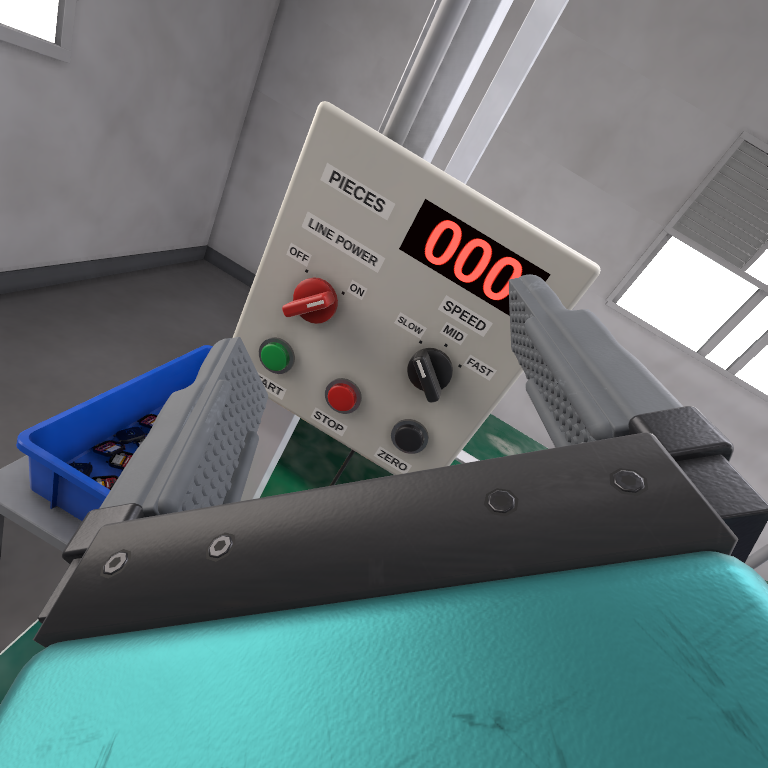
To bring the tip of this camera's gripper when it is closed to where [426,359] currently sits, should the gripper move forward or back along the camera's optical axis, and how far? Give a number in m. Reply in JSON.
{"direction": "forward", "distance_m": 0.122}

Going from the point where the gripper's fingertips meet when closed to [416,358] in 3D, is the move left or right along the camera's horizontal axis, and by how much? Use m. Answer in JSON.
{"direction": "right", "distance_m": 0.023}

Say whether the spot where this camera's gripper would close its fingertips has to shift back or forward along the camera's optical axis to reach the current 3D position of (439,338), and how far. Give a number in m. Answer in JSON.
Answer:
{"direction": "forward", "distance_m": 0.135}

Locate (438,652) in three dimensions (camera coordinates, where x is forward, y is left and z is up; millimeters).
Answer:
(46, -6, -30)

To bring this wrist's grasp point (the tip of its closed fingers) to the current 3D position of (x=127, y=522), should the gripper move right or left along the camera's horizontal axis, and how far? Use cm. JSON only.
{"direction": "left", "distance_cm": 4.3}

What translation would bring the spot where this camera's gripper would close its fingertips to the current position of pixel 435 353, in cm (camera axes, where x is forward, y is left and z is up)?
(13.3, -3.7, 0.5)

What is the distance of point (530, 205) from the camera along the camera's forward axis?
91.37 inches

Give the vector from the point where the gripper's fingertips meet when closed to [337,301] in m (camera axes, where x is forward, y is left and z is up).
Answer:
(0.141, 0.031, 0.043)

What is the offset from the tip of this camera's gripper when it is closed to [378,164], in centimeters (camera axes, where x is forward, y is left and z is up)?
(10.2, 0.1, 11.9)

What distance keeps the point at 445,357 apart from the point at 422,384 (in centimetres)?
2.6

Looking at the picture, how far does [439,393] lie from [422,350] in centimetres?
3.2

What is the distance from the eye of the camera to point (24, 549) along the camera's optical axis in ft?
3.44

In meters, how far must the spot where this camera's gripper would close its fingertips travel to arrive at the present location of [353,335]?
0.15

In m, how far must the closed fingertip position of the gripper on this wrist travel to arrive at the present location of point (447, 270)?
0.14

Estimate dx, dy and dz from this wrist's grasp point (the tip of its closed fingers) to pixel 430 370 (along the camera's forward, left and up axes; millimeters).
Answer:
(124, -33, -6)

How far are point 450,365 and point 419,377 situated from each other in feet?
0.08

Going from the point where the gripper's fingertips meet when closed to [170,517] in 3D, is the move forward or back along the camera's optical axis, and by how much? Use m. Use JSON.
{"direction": "back", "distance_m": 0.081}

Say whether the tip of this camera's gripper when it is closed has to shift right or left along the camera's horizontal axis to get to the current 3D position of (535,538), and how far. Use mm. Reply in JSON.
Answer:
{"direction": "right", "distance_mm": 22}

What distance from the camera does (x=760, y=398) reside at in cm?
241.8

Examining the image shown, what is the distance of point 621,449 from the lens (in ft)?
0.21
